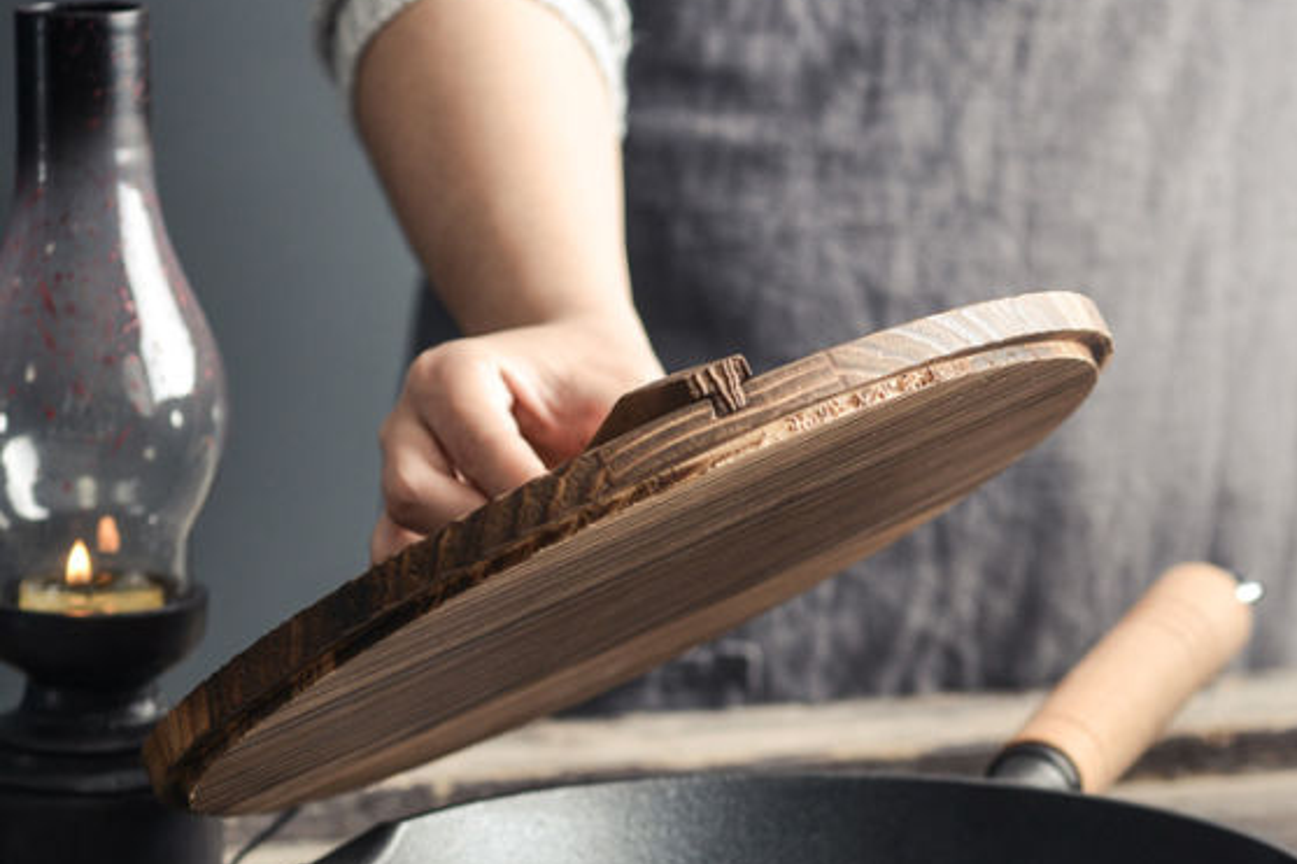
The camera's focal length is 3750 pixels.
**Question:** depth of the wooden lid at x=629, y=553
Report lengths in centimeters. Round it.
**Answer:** 88 centimeters or so.

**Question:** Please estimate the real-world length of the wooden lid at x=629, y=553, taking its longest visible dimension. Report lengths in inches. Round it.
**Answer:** 10 inches end to end.

